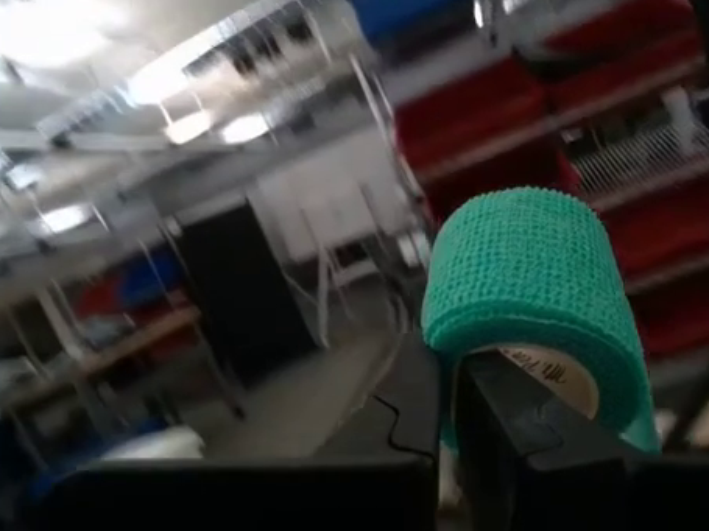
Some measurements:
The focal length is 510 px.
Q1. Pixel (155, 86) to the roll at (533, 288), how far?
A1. about 4.61 m

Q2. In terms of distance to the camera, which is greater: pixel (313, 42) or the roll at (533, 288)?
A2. pixel (313, 42)

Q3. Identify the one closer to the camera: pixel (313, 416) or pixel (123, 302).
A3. pixel (313, 416)

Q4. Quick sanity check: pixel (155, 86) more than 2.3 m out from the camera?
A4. yes

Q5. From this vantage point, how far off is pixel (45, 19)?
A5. about 3.26 m

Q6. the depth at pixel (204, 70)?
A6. about 4.14 m

